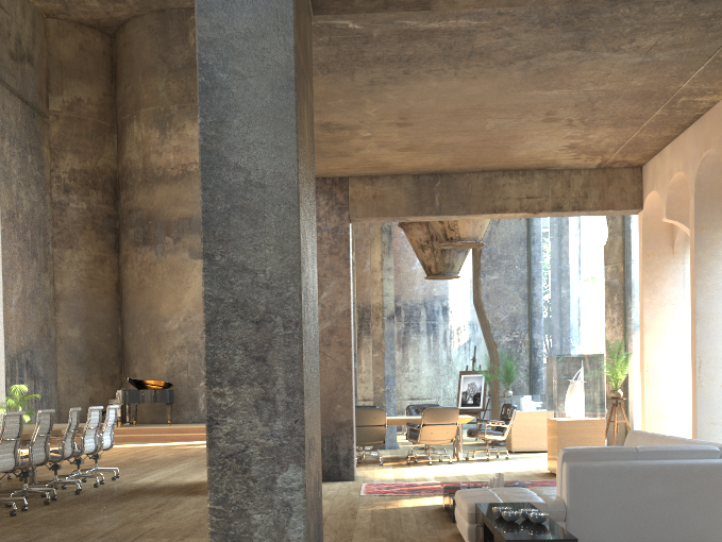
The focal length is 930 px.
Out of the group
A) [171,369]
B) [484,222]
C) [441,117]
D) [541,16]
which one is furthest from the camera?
[171,369]

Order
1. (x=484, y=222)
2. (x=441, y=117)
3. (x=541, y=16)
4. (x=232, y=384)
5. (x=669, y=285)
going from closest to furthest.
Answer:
(x=232, y=384)
(x=541, y=16)
(x=441, y=117)
(x=669, y=285)
(x=484, y=222)

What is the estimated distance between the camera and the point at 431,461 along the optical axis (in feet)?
47.6

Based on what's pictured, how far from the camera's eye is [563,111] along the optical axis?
9584 millimetres

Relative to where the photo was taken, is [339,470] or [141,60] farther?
[141,60]

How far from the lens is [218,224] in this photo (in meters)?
4.24

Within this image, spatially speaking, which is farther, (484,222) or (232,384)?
(484,222)

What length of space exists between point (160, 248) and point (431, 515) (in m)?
18.8

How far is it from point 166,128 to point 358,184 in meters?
15.3

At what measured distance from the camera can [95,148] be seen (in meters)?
27.1

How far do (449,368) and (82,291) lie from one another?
34.3 feet

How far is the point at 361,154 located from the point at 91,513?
5015mm

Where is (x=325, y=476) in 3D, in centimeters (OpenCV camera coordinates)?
(-44, 260, 1164)

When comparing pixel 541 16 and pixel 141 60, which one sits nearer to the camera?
pixel 541 16

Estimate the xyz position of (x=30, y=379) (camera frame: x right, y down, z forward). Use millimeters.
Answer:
(-8458, 2754, 23531)

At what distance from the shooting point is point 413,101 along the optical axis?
913 centimetres

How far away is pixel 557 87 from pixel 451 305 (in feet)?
56.0

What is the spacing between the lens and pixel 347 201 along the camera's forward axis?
12.1 metres

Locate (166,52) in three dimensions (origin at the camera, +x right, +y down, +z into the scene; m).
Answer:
(-5.29, -5.84, 26.40)

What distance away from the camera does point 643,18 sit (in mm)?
7327

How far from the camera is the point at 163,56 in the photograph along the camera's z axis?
26416 millimetres

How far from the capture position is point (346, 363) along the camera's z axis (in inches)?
465

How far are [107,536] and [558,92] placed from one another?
5.66 metres
